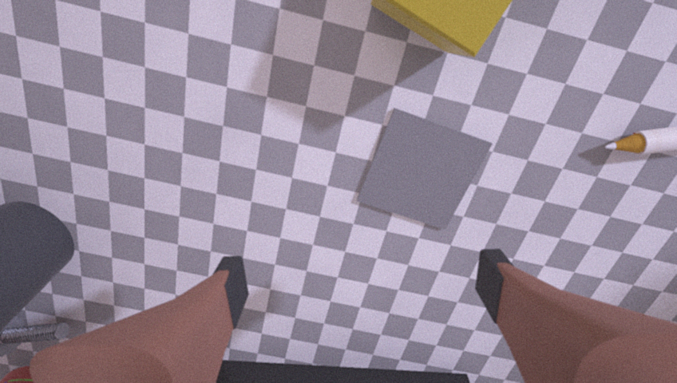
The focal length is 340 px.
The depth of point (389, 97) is 0.159 meters.
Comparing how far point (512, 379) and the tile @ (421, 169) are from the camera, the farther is point (512, 379).
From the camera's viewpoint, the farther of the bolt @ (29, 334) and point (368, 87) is the bolt @ (29, 334).
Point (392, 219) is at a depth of 0.186 meters.
